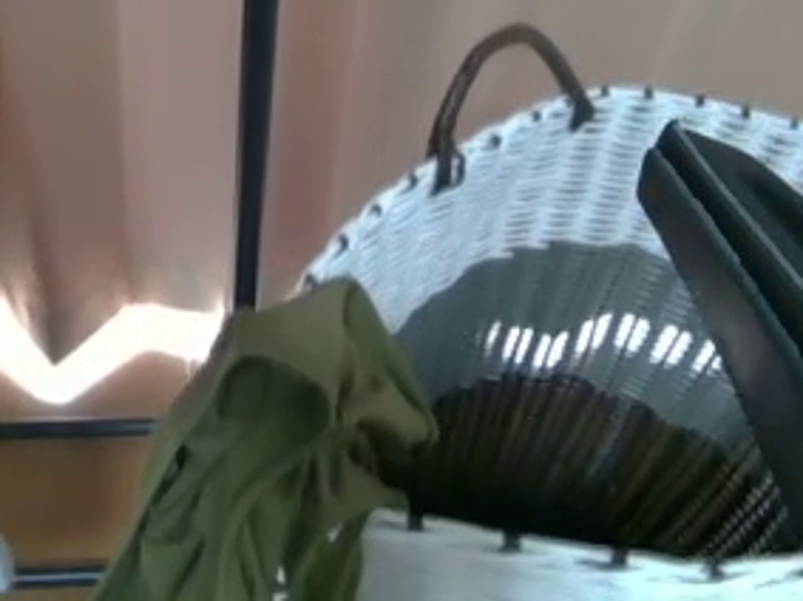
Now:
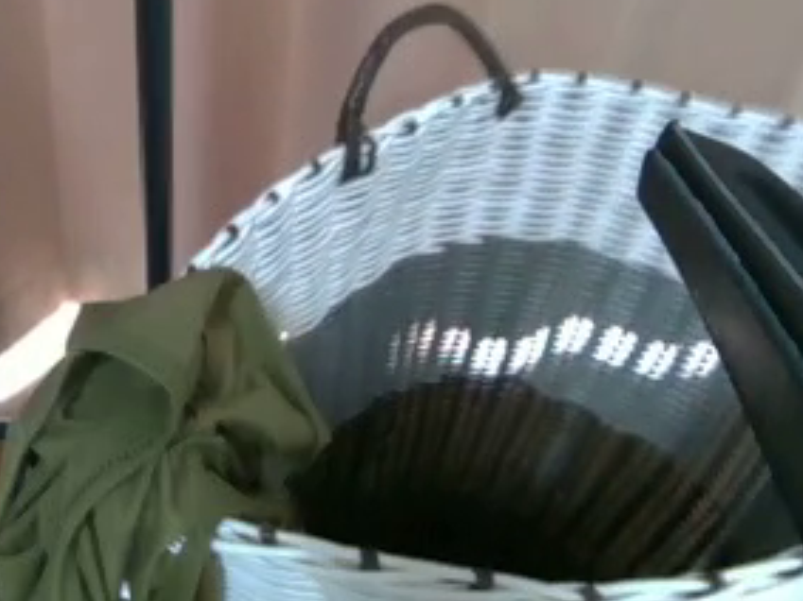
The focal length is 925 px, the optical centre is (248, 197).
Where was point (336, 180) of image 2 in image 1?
[429, 191]
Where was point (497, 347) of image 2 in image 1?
[556, 346]
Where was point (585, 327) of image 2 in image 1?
[642, 327]
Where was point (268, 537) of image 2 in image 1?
[414, 524]
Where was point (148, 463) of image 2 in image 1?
[306, 458]
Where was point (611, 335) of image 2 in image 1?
[667, 334]
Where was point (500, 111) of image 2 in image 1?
[573, 124]
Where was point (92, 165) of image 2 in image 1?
[158, 173]
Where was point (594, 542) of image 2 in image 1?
[647, 532]
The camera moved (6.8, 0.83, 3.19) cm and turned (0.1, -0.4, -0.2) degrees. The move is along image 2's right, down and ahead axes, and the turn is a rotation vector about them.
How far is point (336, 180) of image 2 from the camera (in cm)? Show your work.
Same point in image 1: (429, 191)
Lens distortion: small
Without the rotation = (429, 191) rotated by (-0.1, 0.4, 0.2) degrees = (436, 193)
Disparity in x = 436 - 336 = 100 px
Pixels from centre = 436 - 248 = 188 px
Depth = (focal length * move right - pixels from centre * move ahead) / disparity = (925 * 6.8 - 188 * 3.19) / 100 = (6290 - 599.72) / 100 = 5690.28 / 100 = 56.9 cm
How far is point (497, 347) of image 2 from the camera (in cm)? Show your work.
Same point in image 1: (556, 346)
Lens distortion: small
Without the rotation = (556, 346) rotated by (-0.1, 0.4, 0.2) degrees = (563, 349)
Disparity in x = 563 - 497 = 66 px
Pixels from centre = 563 - 248 = 315 px
Depth = (focal length * move right - pixels from centre * move ahead) / disparity = (925 * 6.8 - 315 * 3.19) / 66 = (6290 - 1004.85) / 66 = 5285.15 / 66 = 80.1 cm
